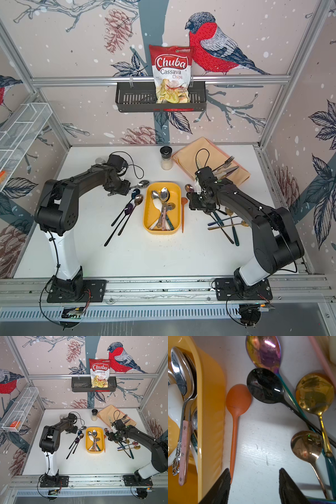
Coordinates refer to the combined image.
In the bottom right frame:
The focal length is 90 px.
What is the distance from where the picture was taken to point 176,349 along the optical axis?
130 millimetres

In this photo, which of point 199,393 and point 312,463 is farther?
point 312,463

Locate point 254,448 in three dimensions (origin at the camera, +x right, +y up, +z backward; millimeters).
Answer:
(5, -44, -160)

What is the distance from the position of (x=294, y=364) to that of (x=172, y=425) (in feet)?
0.820

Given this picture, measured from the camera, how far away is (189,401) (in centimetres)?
15.5

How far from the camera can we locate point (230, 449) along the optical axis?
0.172m

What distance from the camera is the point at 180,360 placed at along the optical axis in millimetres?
131

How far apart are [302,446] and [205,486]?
13.3cm

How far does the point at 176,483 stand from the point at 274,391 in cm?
24.6

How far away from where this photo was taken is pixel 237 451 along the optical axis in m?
0.169

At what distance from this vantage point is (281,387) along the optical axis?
0.123 meters

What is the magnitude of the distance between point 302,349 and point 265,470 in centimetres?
17.3

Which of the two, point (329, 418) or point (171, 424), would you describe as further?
point (171, 424)

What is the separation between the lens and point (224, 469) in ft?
0.601

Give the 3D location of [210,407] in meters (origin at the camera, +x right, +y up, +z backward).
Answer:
(-0.048, 0.014, -0.111)

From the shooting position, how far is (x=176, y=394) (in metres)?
0.161

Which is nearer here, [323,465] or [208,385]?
[208,385]
